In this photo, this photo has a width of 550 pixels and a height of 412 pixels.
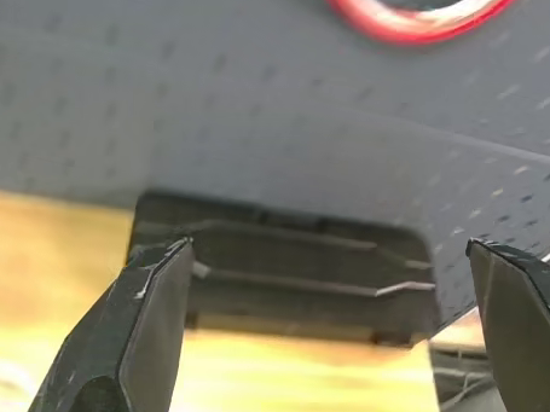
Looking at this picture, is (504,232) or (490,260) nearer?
(490,260)

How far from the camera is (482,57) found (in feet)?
0.701

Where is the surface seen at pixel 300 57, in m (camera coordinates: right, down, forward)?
(0.012, -0.065, 0.214)

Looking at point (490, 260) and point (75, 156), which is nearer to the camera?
point (490, 260)

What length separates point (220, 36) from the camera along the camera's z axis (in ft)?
0.677

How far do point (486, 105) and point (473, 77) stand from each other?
0.066 ft

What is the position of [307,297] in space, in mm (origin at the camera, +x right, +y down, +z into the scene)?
(20, 54, 280)

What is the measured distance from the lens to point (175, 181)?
0.275 metres

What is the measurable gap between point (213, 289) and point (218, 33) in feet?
0.443

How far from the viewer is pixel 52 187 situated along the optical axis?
0.281 m

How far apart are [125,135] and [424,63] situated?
150 millimetres

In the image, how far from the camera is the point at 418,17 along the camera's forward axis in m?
0.186

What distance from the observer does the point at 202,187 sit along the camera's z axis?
0.280 metres

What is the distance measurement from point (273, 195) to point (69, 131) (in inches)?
4.49

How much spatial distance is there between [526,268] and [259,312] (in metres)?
0.189

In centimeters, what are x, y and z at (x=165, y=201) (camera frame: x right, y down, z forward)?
(-6.5, -0.3, 28.8)

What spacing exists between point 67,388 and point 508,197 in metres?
0.279

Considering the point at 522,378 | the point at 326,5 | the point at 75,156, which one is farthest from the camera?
the point at 75,156

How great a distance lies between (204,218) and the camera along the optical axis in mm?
293

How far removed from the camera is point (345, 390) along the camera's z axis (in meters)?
0.283

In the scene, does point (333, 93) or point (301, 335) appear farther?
point (301, 335)

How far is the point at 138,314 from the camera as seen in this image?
0.297 feet

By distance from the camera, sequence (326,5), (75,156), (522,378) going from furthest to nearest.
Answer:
1. (75,156)
2. (326,5)
3. (522,378)
